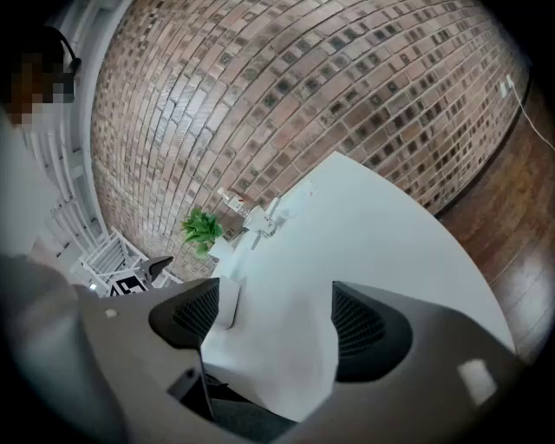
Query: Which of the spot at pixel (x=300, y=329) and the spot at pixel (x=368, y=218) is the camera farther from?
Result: The spot at pixel (x=368, y=218).
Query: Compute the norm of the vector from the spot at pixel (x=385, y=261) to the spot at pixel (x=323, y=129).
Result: 45.4cm.
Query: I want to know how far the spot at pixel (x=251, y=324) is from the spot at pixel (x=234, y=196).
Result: 47.0cm.
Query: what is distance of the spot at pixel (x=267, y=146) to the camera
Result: 44.2cm.
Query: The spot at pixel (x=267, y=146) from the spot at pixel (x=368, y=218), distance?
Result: 42.3cm.
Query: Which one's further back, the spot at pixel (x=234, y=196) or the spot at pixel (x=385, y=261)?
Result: The spot at pixel (x=234, y=196).
